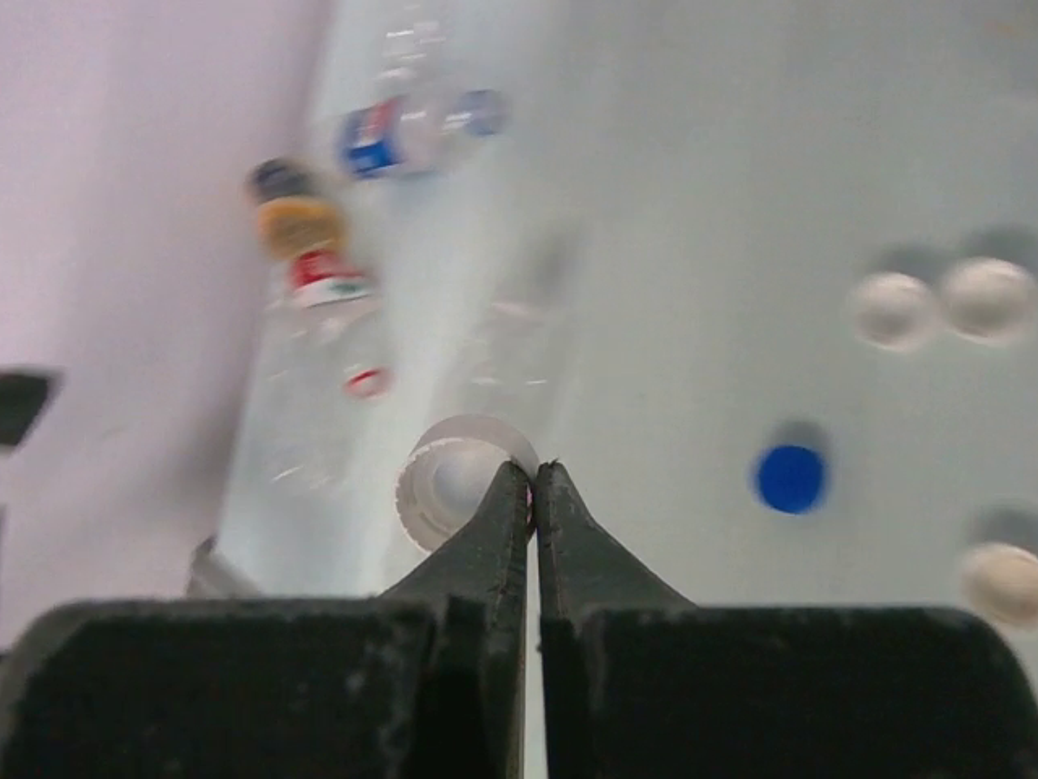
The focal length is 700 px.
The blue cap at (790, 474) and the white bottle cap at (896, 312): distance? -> 3.2 inches
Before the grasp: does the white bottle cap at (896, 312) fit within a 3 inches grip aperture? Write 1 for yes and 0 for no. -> 1
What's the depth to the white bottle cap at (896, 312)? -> 11.3 inches
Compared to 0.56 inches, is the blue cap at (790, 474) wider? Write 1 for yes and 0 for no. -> 1
